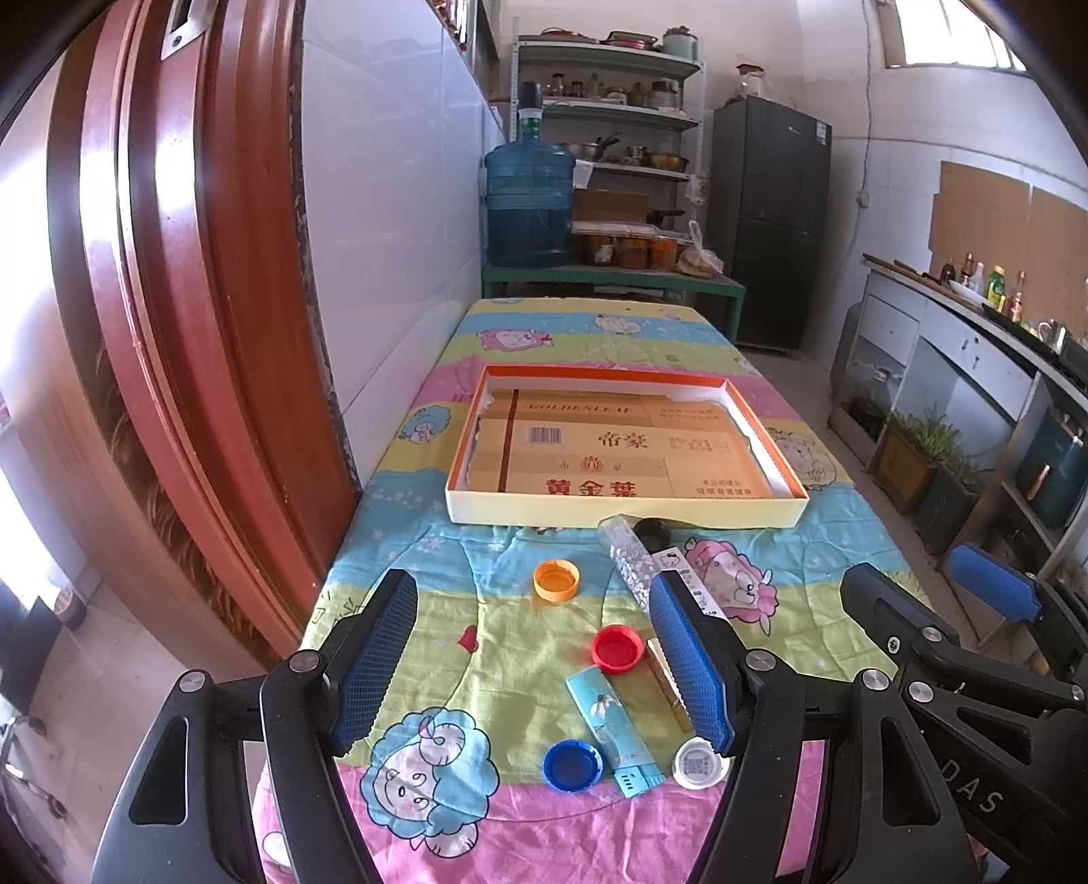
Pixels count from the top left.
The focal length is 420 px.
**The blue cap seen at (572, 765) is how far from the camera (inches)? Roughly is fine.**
7 in

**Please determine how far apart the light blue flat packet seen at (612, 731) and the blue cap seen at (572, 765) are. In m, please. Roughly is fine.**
0.03 m

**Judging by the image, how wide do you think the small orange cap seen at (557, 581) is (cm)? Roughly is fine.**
3 cm

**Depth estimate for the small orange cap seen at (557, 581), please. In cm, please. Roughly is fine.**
28 cm

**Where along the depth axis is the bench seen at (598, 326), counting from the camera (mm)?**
724 mm

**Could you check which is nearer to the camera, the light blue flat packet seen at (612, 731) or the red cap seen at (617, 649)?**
the light blue flat packet

